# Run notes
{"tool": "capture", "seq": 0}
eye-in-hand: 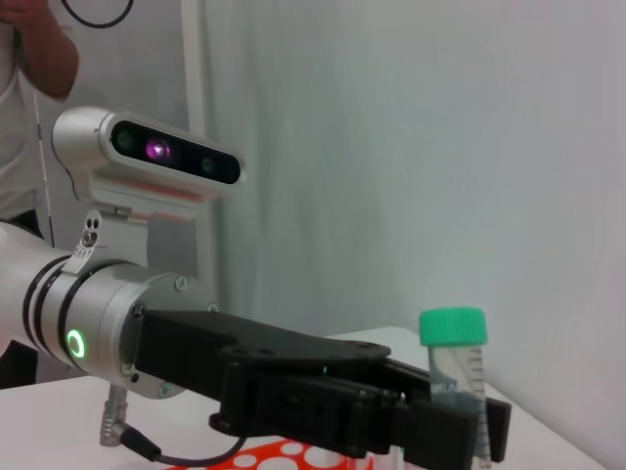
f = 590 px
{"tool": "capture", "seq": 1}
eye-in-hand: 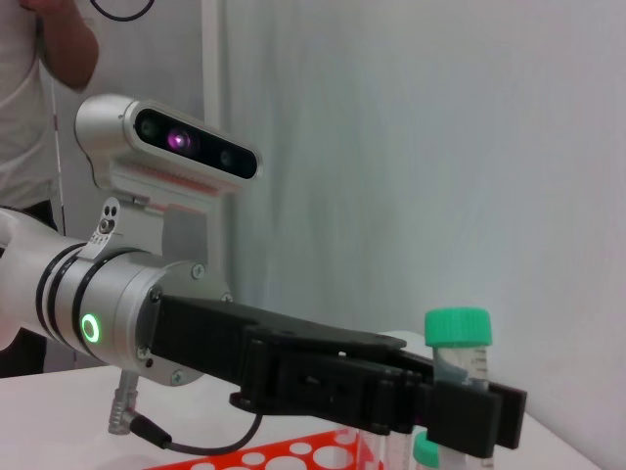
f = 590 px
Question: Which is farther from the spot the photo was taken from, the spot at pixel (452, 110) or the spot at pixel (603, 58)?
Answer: The spot at pixel (452, 110).

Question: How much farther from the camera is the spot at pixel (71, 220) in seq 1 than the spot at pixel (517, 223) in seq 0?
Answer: 0.819 m.

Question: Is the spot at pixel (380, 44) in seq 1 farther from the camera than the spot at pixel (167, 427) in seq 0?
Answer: Yes.

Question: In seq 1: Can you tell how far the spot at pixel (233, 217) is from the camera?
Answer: Around 1.410 m.

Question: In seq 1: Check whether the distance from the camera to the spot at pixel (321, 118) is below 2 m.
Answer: Yes.

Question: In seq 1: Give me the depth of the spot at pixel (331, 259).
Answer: Around 0.929 m.

